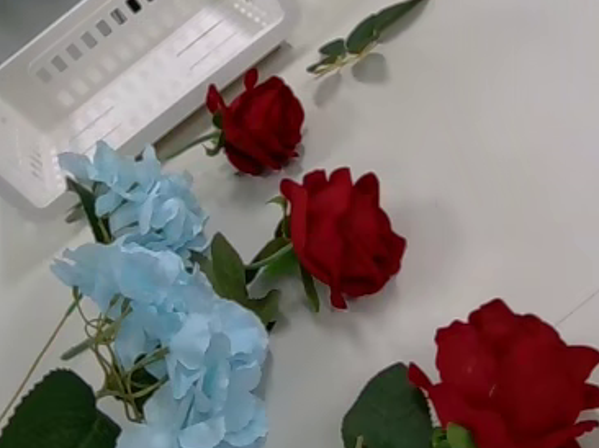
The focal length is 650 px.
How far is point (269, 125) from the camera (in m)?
0.52
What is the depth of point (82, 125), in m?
0.83
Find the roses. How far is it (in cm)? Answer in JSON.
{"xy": [516, 388], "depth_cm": 26.1}
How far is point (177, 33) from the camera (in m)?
0.87
